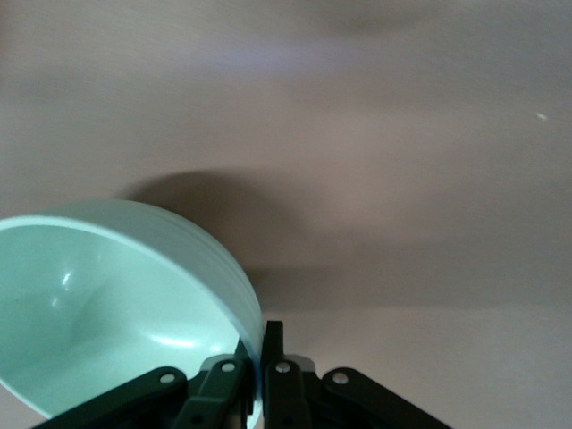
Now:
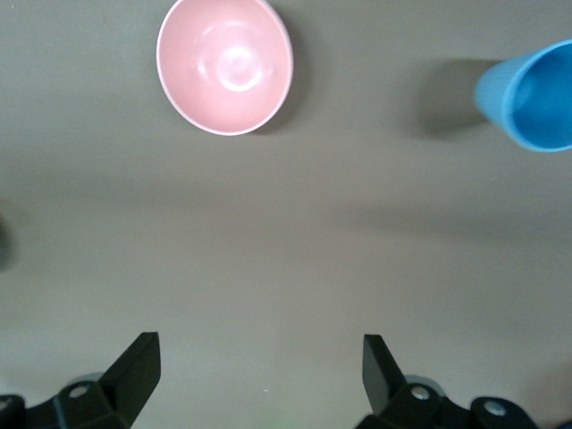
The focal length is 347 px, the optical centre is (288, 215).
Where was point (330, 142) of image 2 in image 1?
[75, 106]
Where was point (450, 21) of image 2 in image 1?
out of view
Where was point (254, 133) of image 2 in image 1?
out of view
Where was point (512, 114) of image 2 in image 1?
out of view
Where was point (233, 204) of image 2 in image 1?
out of view
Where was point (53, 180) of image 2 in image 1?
out of view
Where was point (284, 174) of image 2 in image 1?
[25, 201]
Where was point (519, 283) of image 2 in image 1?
out of view
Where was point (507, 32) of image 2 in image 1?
out of view
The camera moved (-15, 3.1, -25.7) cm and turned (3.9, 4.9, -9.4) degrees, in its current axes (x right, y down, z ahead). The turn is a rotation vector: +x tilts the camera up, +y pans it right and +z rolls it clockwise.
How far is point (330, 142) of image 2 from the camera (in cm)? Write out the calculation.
Same point in image 1: (75, 106)
Lens distortion: small
With the camera's turn undone = (75, 106) rotated by (-3.9, -4.9, 9.4) degrees = (57, 89)
Parallax in x = 57 − 330 = -273 px
Pixels from centre = 57 − 288 = -231 px
Depth = (focal length × move right − pixels from centre × move ahead) / parallax = (347 × (-15) − (-231) × (-25.7)) / (-273) = (-5205 − 5936.7) / (-273) = -11141.7 / (-273) = 40.8 cm
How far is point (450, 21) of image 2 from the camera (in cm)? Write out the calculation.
Same point in image 1: out of view, so can't triangulate
Estimated depth ≈ 34.4 cm
